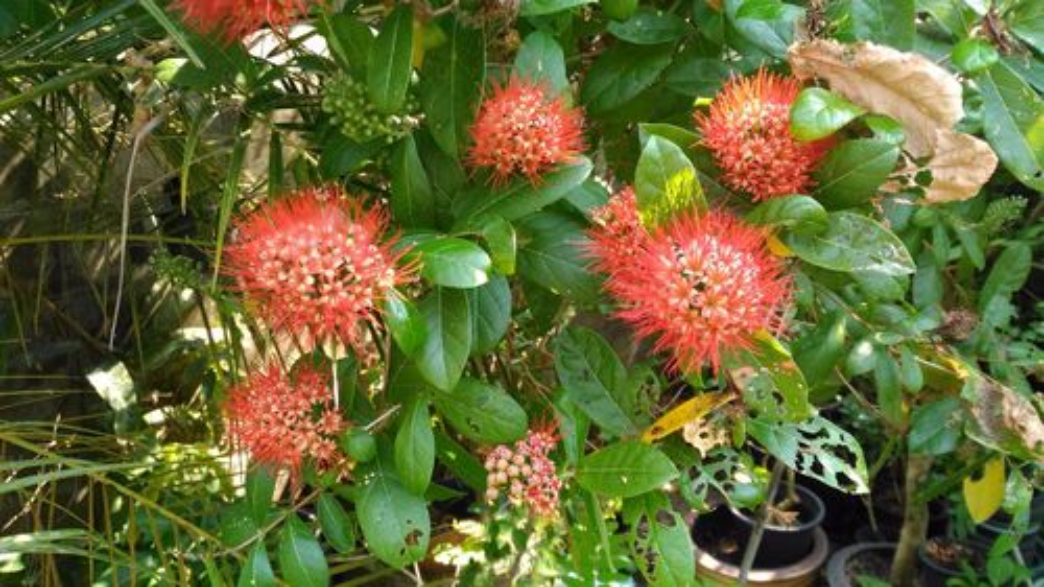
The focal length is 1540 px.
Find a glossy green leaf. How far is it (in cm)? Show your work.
Location: (454, 86)
Edges: (443, 151), (462, 24)
Apparent size = √((462 - 443)² + (151 - 24)²) = 128 px
Real size ≈ 8.5 cm
Depth = focal length × real size / apparent size = 1540 × 8.5 / 128 = 102.3 cm
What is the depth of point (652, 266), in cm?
91.6
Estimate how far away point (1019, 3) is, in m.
1.031
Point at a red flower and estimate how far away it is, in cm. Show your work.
Location: (696, 287)
Edges: (598, 266), (788, 297)
Apparent size = √((788 - 598)² + (297 - 266)²) = 193 px
Real size ≈ 11.4 cm
Depth = focal length × real size / apparent size = 1540 × 11.4 / 193 = 91.0 cm
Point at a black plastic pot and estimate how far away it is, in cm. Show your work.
Location: (771, 539)
Edges: (696, 539), (821, 523)
Apparent size = √((821 - 696)² + (539 - 523)²) = 126 px
Real size ≈ 18.3 cm
Depth = focal length × real size / apparent size = 1540 × 18.3 / 126 = 223.7 cm
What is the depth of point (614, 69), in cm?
108.9
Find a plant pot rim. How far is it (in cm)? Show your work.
Location: (771, 573)
Edges: (698, 567), (825, 556)
Apparent size = √((825 - 698)² + (567 - 556)²) = 127 px
Real size ≈ 17.9 cm
Depth = focal length × real size / apparent size = 1540 × 17.9 / 127 = 217.1 cm
